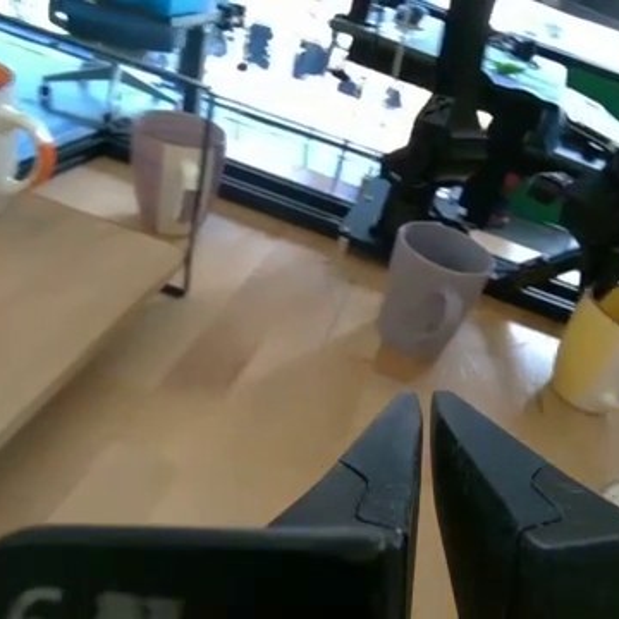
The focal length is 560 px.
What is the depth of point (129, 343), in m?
0.425
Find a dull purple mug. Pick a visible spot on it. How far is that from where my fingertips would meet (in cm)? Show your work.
Where the fingertips would meet: at (421, 412), depth ≈ 11.0 cm
Dull purple mug: at (439, 269), depth ≈ 45.0 cm
Ahead = object depth - fingertip depth = 45.0 - 11.0 = 34.0 cm
Right of the fingertips ≈ 4.6 cm
Down from the fingertips ≈ -5.6 cm
Distance = sqrt(ahead^2 + right^2 + down^2) = sqrt(34.0^2 + 4.6^2 + (-5.6)^2) = 34.8 cm
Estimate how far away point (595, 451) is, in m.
0.480
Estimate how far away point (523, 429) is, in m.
0.476
